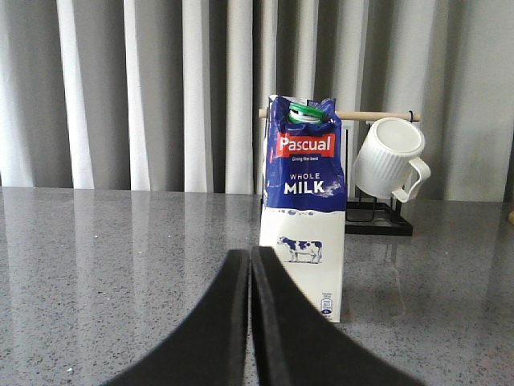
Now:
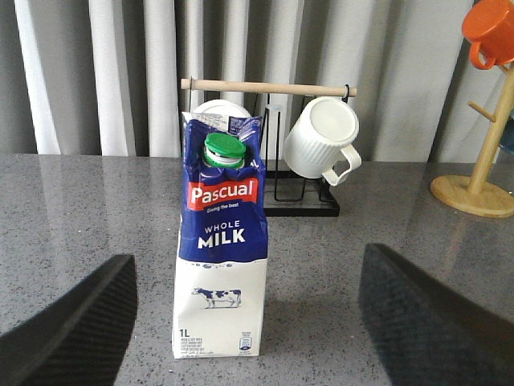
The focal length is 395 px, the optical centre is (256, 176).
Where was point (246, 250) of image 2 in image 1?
[326, 201]
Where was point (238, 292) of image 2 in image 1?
[319, 244]
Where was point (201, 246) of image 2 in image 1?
[286, 191]
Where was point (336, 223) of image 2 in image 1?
[409, 241]
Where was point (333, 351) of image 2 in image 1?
[416, 326]
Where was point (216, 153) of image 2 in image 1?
[299, 112]
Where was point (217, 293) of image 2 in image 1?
[300, 243]
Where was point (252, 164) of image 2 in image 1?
[330, 121]
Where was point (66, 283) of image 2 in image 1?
[160, 267]
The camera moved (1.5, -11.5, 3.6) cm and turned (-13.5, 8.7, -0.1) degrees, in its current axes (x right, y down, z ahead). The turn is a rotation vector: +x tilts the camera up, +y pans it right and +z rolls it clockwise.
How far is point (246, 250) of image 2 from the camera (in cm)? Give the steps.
Same point in image 1: (326, 201)
Lens distortion: small
Without the rotation = (326, 201) rotated by (13.5, -8.7, 0.1) degrees = (266, 107)
Shift in y = 107 − 250 = -143 px
Pixels from centre = 107 − 176 = -69 px
Depth = (focal length × move down − pixels from centre × move ahead) / shift = (395 × (-11.5) − (-69) × 3.6) / (-143) = (-4542.5 − (-248.4)) / (-143) = -4294.1 / (-143) = 30.0 cm
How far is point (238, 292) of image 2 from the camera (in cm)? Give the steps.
Same point in image 1: (319, 244)
Lens distortion: small
Without the rotation = (319, 244) rotated by (13.5, -8.7, 0.1) degrees = (258, 150)
Shift in y = 150 − 292 = -142 px
Pixels from centre = 150 − 176 = -26 px
Depth = (focal length × move down − pixels from centre × move ahead) / shift = (395 × (-11.5) − (-26) × 3.6) / (-142) = (-4542.5 − (-93.6)) / (-142) = -4448.9 / (-142) = 31.3 cm
